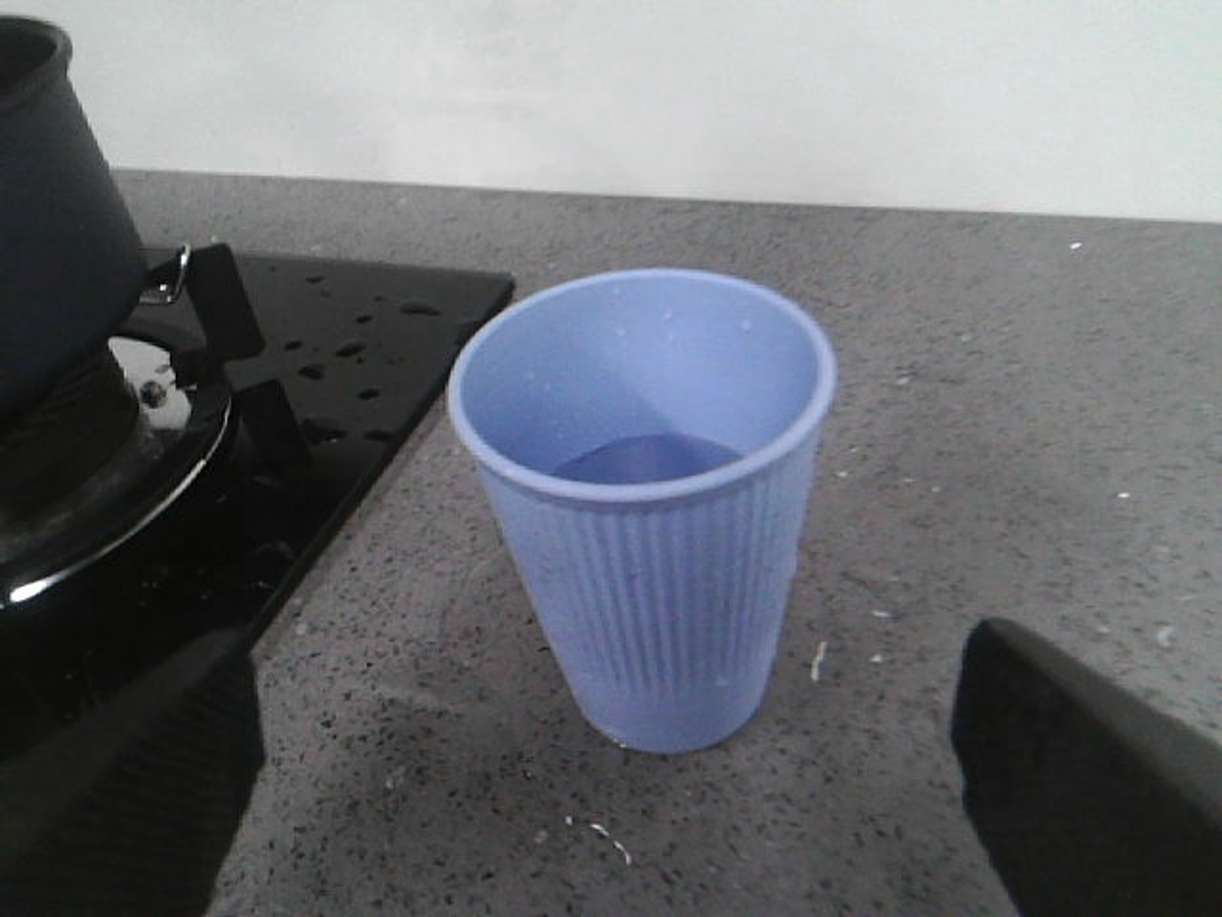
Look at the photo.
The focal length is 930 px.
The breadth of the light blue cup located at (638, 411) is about 0.07 m.
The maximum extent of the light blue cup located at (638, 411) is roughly 0.11 m.
